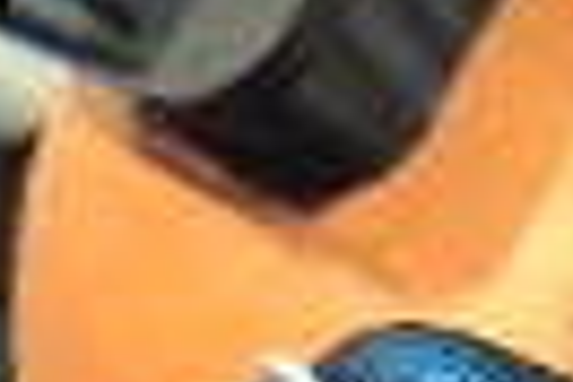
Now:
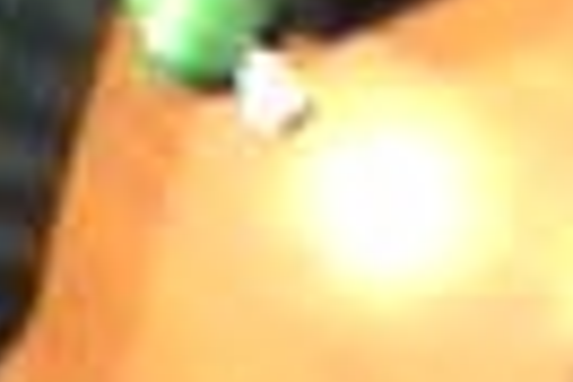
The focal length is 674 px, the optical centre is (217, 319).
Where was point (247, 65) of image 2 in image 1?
out of view
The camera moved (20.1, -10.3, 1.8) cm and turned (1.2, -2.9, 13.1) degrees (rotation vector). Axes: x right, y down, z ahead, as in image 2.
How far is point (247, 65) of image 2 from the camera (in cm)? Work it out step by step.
In image 1: out of view, so can't triangulate
Depth: about 23.8 cm
